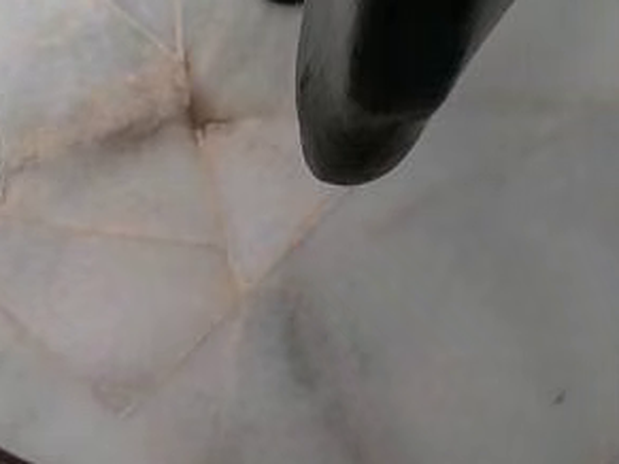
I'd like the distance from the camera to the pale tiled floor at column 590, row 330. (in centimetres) Looking through the camera, the pale tiled floor at column 590, row 330 is about 70.2 centimeters away.
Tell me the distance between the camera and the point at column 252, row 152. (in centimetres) The camera sees the point at column 252, row 152 at a depth of 66.2 centimeters.
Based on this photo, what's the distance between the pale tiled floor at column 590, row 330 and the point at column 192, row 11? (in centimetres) Measured point to point, the pale tiled floor at column 590, row 330 and the point at column 192, row 11 are 40.0 centimeters apart.
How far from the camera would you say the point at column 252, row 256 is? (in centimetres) The point at column 252, row 256 is at a depth of 67.5 centimeters.
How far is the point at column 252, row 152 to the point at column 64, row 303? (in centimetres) The straight-line distance between the point at column 252, row 152 and the point at column 64, row 303 is 19.3 centimeters.
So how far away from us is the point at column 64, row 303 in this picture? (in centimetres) The camera depth at the point at column 64, row 303 is 67.4 centimeters.
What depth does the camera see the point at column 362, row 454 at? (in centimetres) The point at column 362, row 454 has a depth from the camera of 70.6 centimeters.
